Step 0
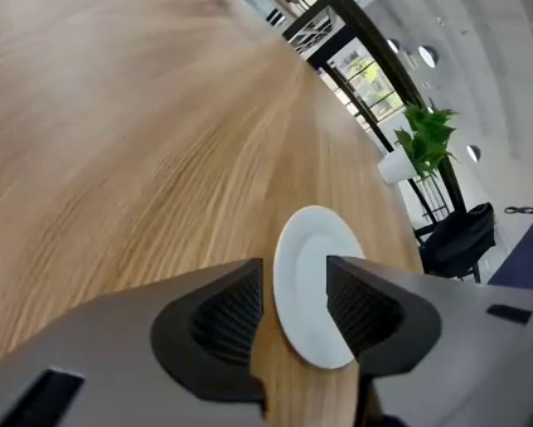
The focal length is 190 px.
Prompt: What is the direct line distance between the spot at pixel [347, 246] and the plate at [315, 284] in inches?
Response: 2.9

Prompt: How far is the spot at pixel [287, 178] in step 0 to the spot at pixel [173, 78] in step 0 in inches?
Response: 5.8

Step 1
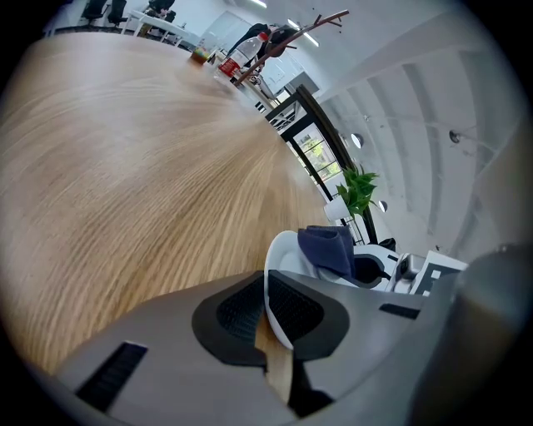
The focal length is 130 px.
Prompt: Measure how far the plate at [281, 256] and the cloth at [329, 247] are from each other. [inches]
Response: 2.4

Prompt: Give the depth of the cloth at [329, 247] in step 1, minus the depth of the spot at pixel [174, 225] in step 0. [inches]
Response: 1.2

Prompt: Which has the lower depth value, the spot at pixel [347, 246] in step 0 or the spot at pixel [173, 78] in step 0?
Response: spot at pixel [173, 78] in step 0

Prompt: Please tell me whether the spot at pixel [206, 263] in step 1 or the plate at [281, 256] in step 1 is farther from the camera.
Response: plate at [281, 256] in step 1

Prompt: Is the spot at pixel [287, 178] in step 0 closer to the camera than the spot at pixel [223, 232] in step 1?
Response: No

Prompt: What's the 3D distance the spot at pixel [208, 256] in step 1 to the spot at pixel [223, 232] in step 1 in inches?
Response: 1.0

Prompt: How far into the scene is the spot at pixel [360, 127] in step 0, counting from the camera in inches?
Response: 21.9

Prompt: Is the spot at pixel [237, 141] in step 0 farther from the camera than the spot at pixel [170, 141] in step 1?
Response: Yes

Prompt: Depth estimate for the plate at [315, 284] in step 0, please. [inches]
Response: 6.6

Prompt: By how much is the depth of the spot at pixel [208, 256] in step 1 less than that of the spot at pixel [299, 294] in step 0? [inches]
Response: 2.6

